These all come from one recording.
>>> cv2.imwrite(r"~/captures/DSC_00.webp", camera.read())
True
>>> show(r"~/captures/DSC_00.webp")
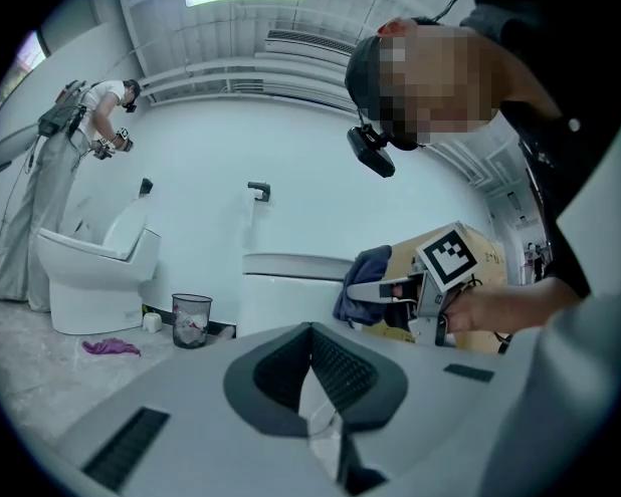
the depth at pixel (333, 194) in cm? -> 124.8 cm
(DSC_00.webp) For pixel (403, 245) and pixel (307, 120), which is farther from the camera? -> pixel (307, 120)
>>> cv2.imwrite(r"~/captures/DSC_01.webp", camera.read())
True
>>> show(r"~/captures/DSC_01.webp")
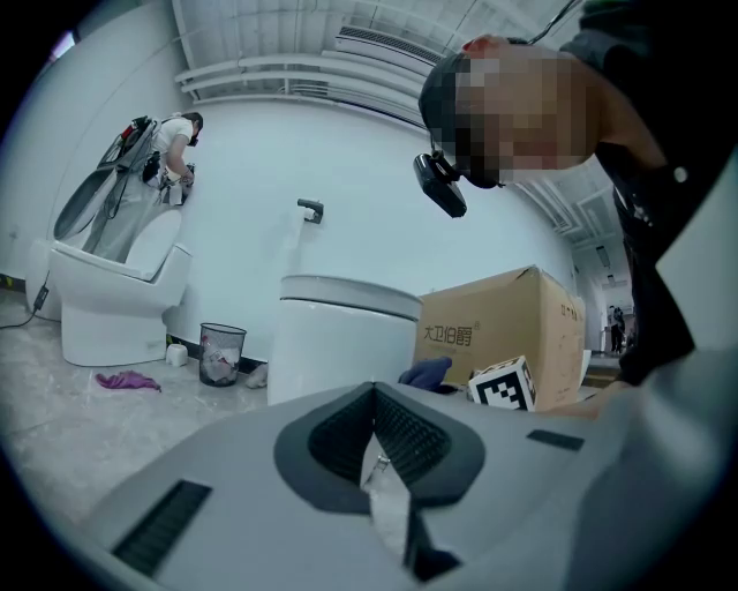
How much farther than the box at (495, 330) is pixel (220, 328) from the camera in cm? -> 22.2 cm
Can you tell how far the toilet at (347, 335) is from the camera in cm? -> 25.8 cm
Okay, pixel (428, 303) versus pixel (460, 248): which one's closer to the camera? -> pixel (428, 303)
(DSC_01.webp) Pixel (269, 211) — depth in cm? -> 99.1 cm
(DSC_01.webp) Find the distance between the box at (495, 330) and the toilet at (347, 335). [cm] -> 52.4 cm
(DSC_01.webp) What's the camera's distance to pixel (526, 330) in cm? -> 40.1 cm
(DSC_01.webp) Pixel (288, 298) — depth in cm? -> 29.5 cm
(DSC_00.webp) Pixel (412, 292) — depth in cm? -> 18.5 cm
